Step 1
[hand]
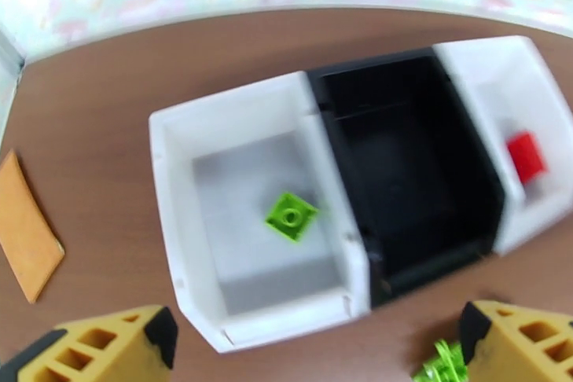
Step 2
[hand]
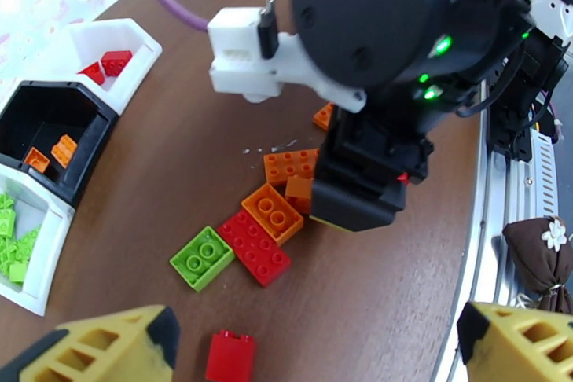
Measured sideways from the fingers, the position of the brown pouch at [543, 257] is 0.224 metres right.
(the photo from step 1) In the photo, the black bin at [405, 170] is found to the right of the gripper.
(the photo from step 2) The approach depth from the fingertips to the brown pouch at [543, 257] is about 0.120 metres.
